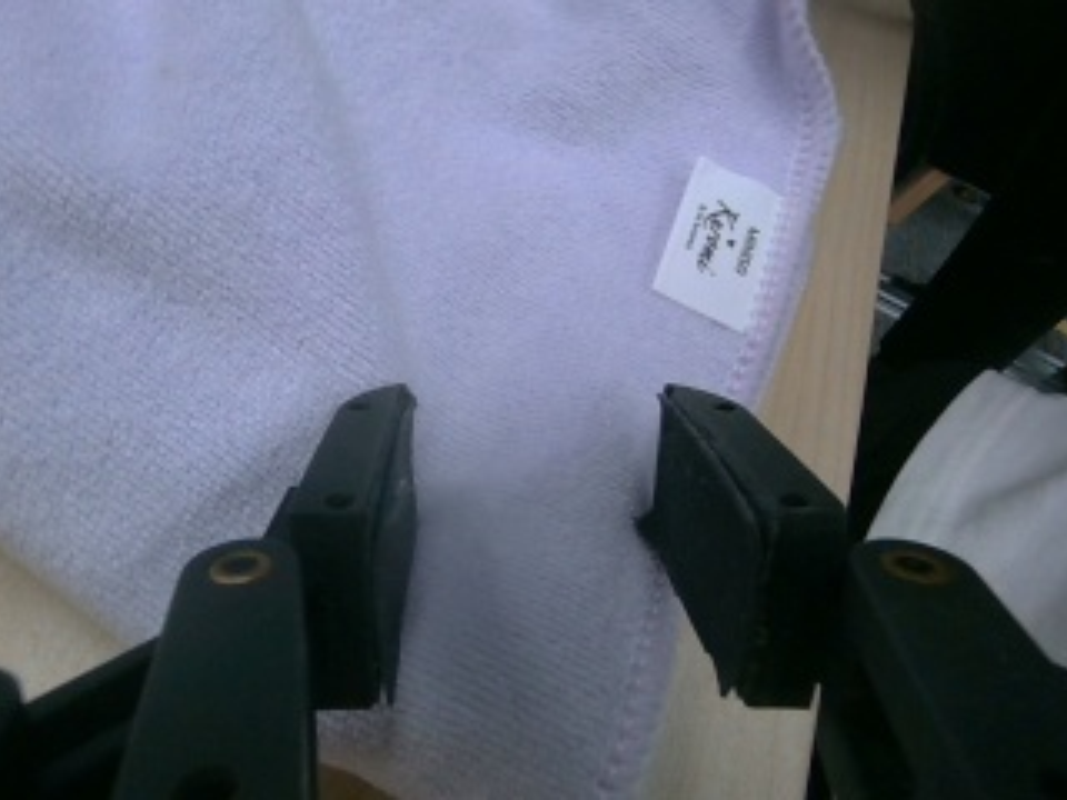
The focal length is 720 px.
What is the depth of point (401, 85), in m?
0.158
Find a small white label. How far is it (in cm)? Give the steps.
Location: (725, 225)
Opposite edges: (671, 228), (766, 259)
Size in the image = √((766 − 671)² + (259 − 228)²) = 100 px
Actual size ≈ 2.4 cm
Depth = focal length × actual size / size in the image = 720 × 2.4 / 100 = 17.3 cm
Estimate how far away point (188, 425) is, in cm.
9.8
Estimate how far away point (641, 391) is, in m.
0.131
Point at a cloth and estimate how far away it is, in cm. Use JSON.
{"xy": [151, 221], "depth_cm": 10.4}
